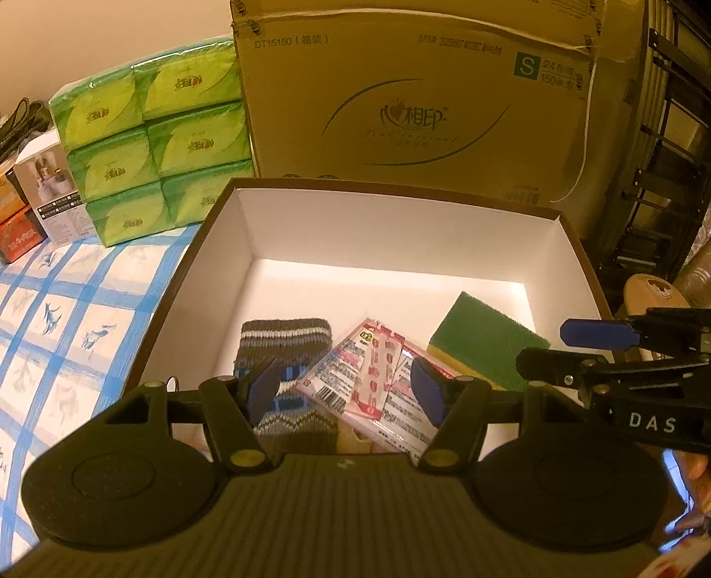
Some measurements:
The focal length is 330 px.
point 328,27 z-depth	257 millimetres
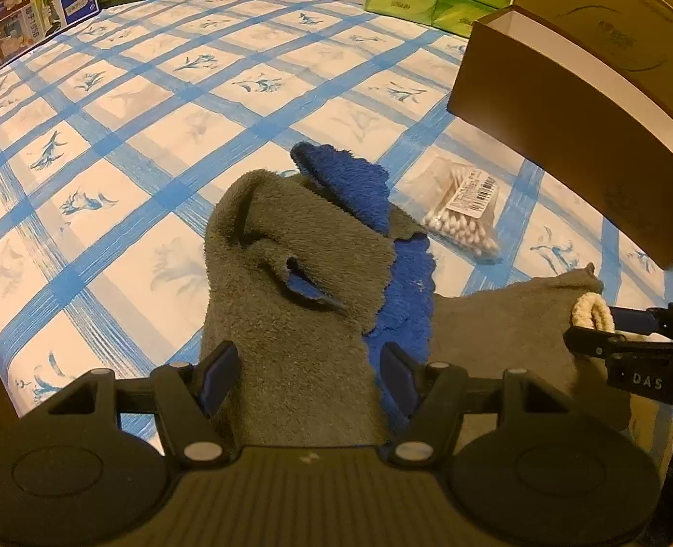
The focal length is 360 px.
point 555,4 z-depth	398 millimetres
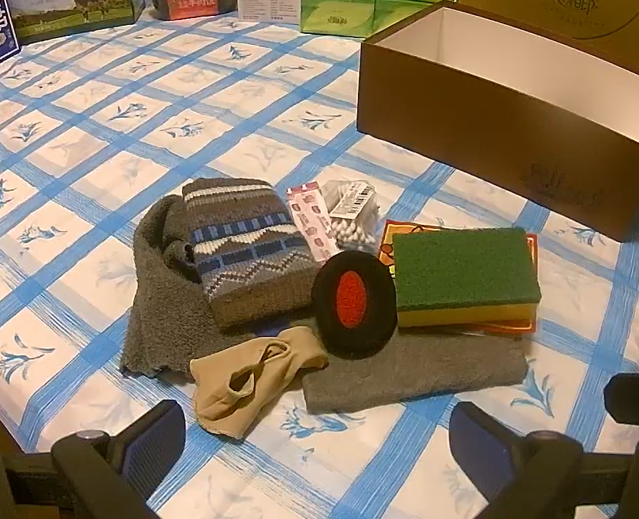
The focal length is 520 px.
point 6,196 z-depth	529 millimetres
